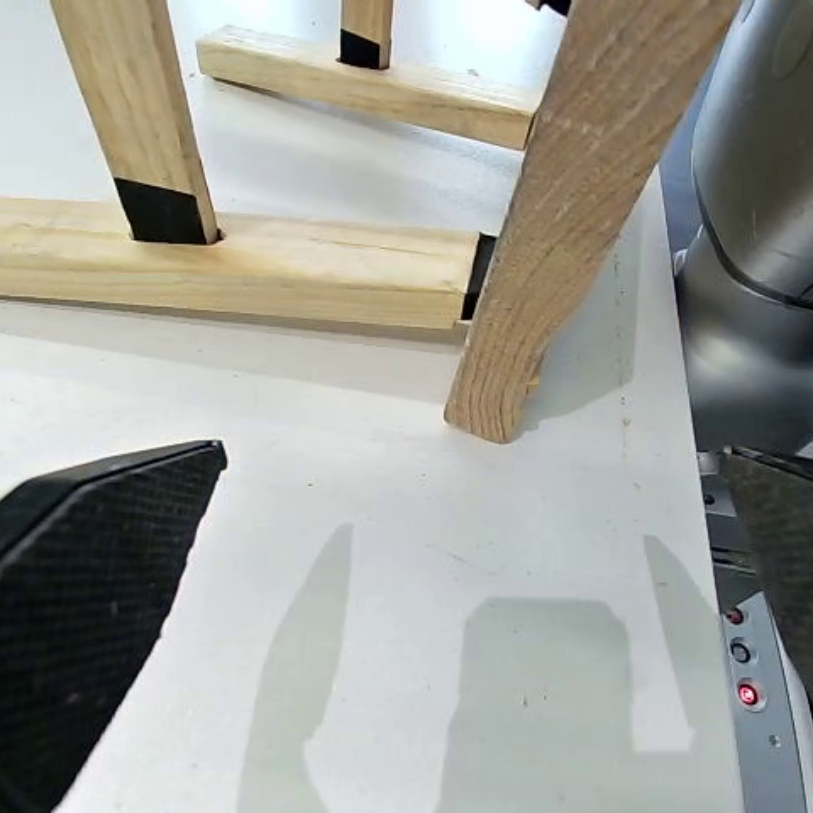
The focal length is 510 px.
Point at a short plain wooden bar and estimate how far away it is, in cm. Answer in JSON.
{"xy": [7, 246], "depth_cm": 17.0}
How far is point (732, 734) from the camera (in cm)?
13.2
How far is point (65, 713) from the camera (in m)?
0.060
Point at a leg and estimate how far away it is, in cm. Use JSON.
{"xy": [121, 46], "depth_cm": 13.0}
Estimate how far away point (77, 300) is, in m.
0.180
